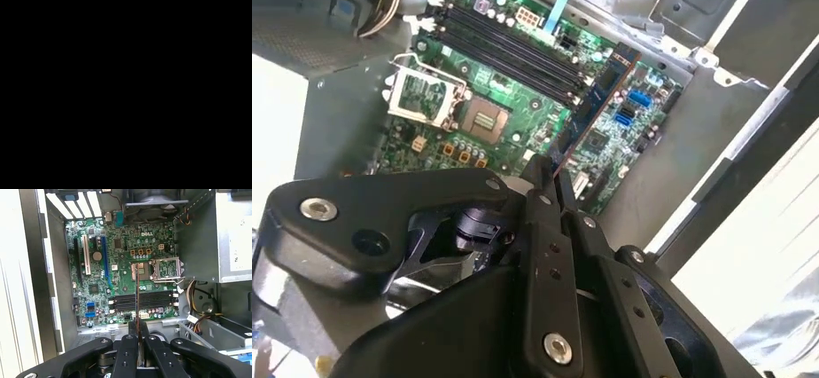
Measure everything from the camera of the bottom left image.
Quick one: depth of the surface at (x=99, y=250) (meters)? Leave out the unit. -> 0.350
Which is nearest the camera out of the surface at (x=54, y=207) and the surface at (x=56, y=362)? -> surface at (x=56, y=362)
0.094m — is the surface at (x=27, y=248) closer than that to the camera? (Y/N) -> N.
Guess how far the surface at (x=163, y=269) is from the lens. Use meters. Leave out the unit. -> 0.367
